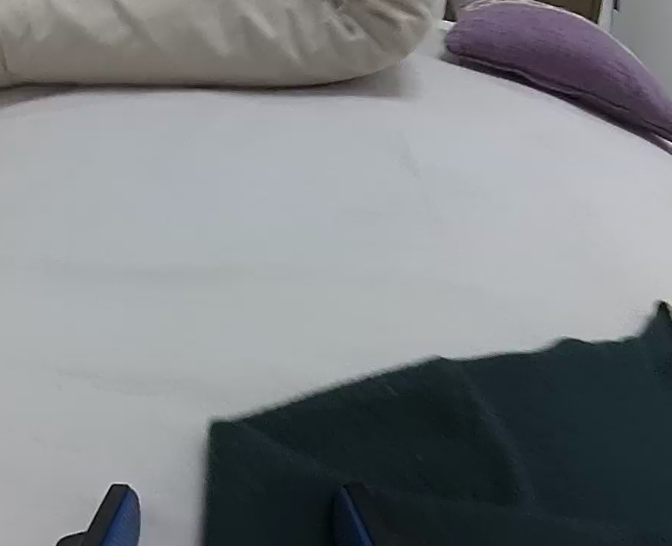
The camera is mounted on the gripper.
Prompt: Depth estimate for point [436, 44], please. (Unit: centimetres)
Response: 64.2

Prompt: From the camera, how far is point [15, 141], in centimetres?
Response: 26.6

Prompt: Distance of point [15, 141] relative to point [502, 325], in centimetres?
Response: 33.3

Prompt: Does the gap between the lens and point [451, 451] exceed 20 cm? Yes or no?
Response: no

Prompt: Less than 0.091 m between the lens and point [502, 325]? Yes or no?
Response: no

